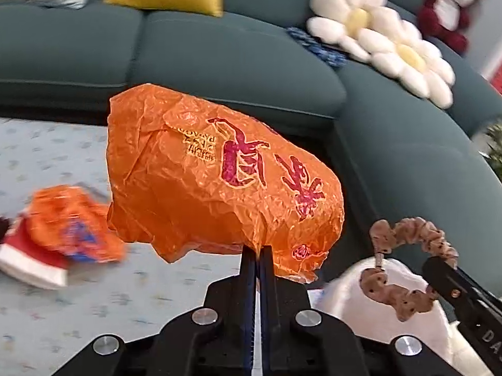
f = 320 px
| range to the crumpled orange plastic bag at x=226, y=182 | 12.1 centimetres |
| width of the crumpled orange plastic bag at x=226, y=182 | 6.3 centimetres |
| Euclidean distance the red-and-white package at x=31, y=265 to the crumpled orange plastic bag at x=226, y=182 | 30.4 centimetres |
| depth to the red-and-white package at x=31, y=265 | 27.9 centimetres |
